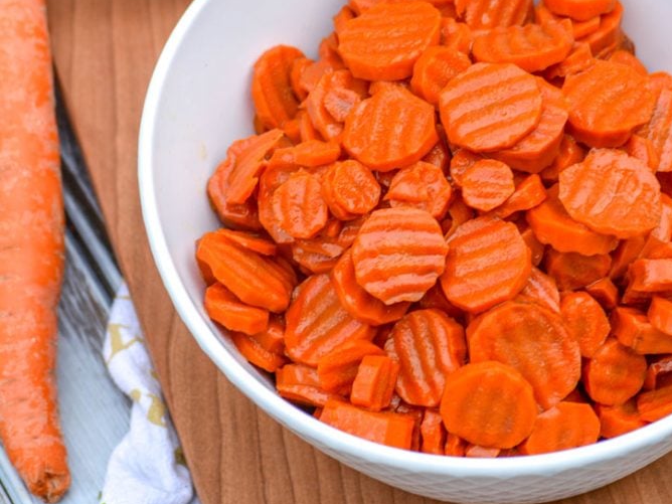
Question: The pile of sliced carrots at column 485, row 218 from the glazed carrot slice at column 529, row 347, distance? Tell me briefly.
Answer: ~1.5 in

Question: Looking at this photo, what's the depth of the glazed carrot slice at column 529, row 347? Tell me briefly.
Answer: 16.9 in, roughly.

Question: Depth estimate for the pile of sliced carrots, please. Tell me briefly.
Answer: Looks like 17.5 in.

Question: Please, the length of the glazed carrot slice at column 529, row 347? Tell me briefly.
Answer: 1.2 in.

